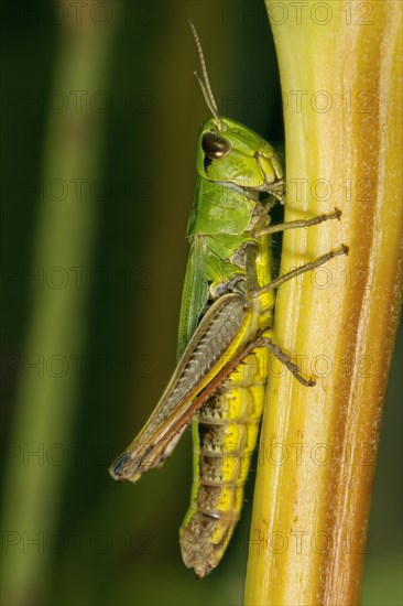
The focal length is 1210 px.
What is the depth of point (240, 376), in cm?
4.7
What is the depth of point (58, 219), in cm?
4.8
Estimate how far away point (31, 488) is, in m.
0.048
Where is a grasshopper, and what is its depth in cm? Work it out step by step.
Position in the image: (220, 332)
Opposite edges: (194, 28), (194, 570)
Size in the image = 570 − 28 = 542 px
Physical size ≈ 2.1 cm
Depth = focal length × physical size / size in the image = 1210 × 2.1 / 542 = 4.7 cm
